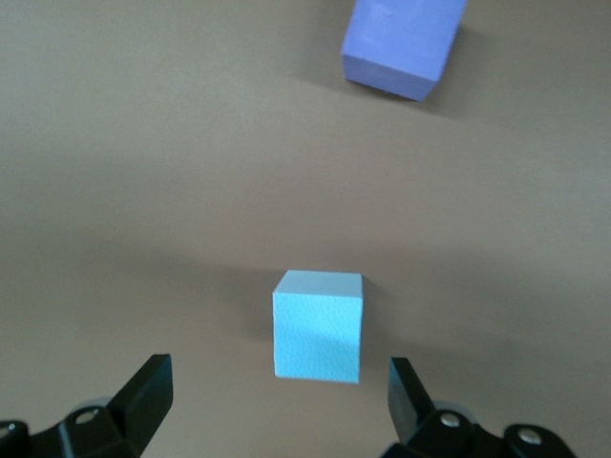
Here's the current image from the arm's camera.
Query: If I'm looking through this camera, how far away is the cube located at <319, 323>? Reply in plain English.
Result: The cube located at <319, 323> has a depth from the camera of 240 millimetres.
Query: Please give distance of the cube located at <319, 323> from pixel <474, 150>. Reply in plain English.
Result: The distance of the cube located at <319, 323> from pixel <474, 150> is about 171 millimetres.
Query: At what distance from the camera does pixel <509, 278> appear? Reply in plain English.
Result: Pixel <509, 278> lies at roughly 285 millimetres from the camera.
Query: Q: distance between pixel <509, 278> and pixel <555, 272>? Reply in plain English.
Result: Pixel <555, 272> lies at a distance from pixel <509, 278> of about 34 millimetres.
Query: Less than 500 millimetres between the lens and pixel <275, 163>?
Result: yes
